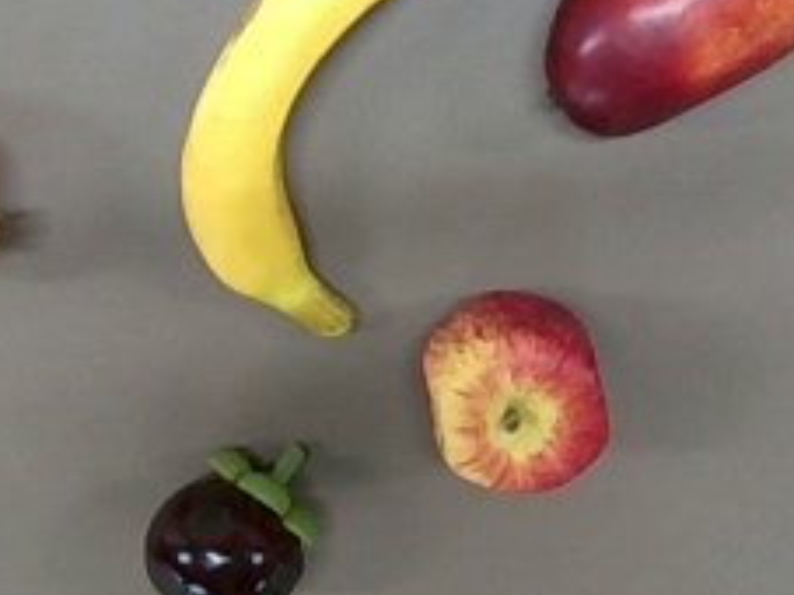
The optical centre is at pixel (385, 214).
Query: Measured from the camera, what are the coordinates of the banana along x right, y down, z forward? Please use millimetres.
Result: (-32, -49, 481)
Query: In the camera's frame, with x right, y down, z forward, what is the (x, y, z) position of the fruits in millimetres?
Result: (-60, 128, 509)
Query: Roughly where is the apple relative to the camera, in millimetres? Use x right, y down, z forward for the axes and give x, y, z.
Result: (46, 63, 478)
